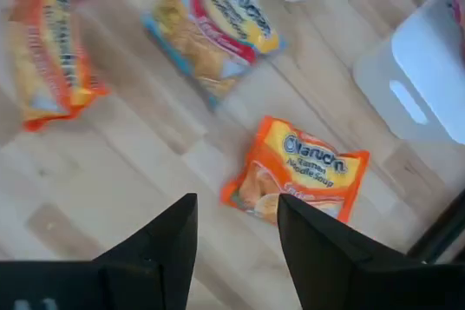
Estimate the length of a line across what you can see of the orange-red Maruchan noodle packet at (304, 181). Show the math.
Real size ≈ 13.1 cm
Endpoints: (245, 159), (354, 200)
Size in pixels = √((354 - 245)² + (200 - 159)²) = 116 px
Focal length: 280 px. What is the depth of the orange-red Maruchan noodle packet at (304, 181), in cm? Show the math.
Depth = focal length × real size / size in pixels = 280 × 13.1 / 116 = 31.6 cm
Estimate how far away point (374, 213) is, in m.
0.349
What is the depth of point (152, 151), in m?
0.324
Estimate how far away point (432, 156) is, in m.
0.356
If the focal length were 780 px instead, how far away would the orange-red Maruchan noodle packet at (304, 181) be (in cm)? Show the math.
Depth = focal length × real size / size in pixels = 780 × 13.1 / 116 = 88.1 cm
